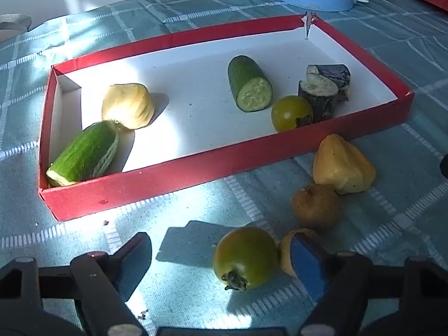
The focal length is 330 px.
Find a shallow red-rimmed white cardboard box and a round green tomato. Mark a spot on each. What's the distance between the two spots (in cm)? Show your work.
Shallow red-rimmed white cardboard box: pixel (201, 139), depth ≈ 26.3 cm
Round green tomato: pixel (245, 257), depth ≈ 16.0 cm
Difference in the image plane ≈ 7.0 cm
Depth difference = 26.3 - 16.0 = 10.3 cm
Total distance = sqrt(difference in the image plane^2 + depth difference^2) = sqrt(7.0^2 + 10.3^2) = 12.5 cm
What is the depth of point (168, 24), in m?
0.458
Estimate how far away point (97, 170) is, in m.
0.216
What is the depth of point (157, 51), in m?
0.343
